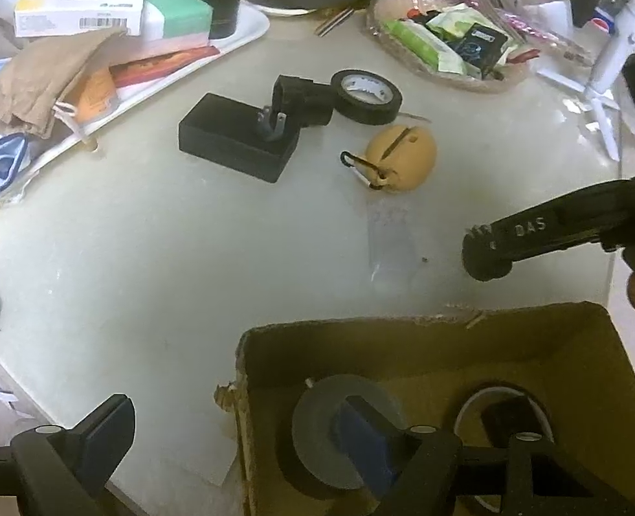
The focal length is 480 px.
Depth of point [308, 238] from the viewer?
34.5 cm
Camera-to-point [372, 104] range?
43.6 cm
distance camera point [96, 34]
31.6 cm
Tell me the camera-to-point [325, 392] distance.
22.6 cm
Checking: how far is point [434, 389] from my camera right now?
28.3 cm
